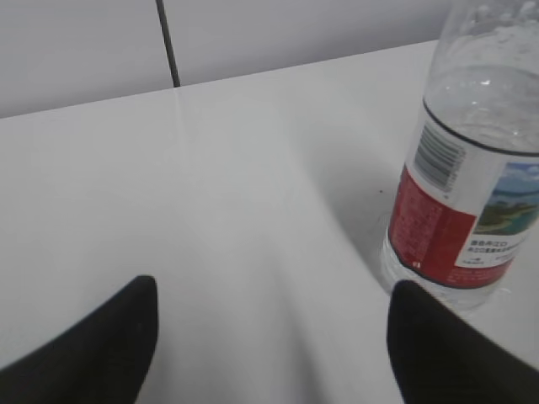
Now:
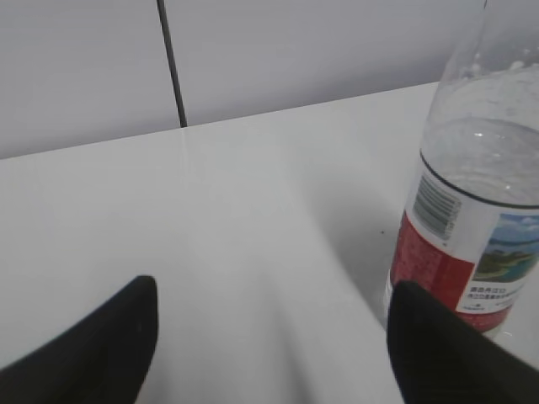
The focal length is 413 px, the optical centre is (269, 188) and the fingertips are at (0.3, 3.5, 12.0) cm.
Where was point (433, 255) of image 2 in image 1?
[434, 209]
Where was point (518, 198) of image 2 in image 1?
[525, 145]
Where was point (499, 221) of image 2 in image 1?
[505, 171]
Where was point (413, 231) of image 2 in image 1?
[414, 185]
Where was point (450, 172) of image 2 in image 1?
[455, 120]
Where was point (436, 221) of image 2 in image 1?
[438, 173]
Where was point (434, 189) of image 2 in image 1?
[437, 139]
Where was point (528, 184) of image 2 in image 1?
[536, 131]
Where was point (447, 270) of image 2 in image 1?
[447, 223]
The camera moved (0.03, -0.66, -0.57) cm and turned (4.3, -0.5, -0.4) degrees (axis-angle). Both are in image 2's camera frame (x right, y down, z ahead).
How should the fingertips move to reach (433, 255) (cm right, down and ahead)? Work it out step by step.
Same point in image 1: (434, 209)
Lens distortion: small
Without the rotation = (434, 209) rotated by (-4.3, 0.5, 0.4) degrees = (439, 242)
Shift in y = 242 − 255 = -13 px
Pixels from centre = 242 − 188 = 54 px
Depth = (focal length × move down − pixels from centre × move ahead) ÷ shift = (413 × (-0.66) − 54 × (-0.57)) ÷ (-13) = (-272.58 − (-30.78)) ÷ (-13) = -241.8 ÷ (-13) = 18.6 cm
Right of the camera = (x − centre x) × depth ÷ focal length = (433 − 269) × 18.6 ÷ 413 = 7.4 cm
Down from the camera = (y − centre y) × depth ÷ focal length = (255 − 188) × 18.6 ÷ 413 = 3.0 cm
From the fingertips = (right, down, depth) − fingertips = (7.4, 3.0, 18.6) − (0.3, 3.5, 12.0) = (7.1, -0.5, 6.6) cm
Would closing now pinch that exact spot? no
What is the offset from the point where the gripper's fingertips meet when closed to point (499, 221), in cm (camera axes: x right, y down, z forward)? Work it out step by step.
Same point in image 1: (505, 171)
Lens distortion: small
Without the rotation = (505, 171) rotated by (-4.3, 0.5, 0.4) degrees = (510, 204)
Shift in y = 204 − 221 = -17 px
Pixels from centre = 204 − 188 = 16 px
Depth = (focal length × move down − pixels from centre × move ahead) ÷ shift = (413 × (-0.66) − 16 × (-0.57)) ÷ (-17) = (-272.58 − (-9.12)) ÷ (-17) = -263.46 ÷ (-17) = 15.5 cm
Right of the camera = (x − centre x) × depth ÷ focal length = (499 − 269) × 15.5 ÷ 413 = 8.6 cm
Down from the camera = (y − centre y) × depth ÷ focal length = (221 − 188) × 15.5 ÷ 413 = 1.2 cm
From the fingertips = (right, down, depth) − fingertips = (8.6, 1.2, 15.5) − (0.3, 3.5, 12.0) = (8.3, -2.3, 3.5) cm
Would closing now pinch that exact spot? no
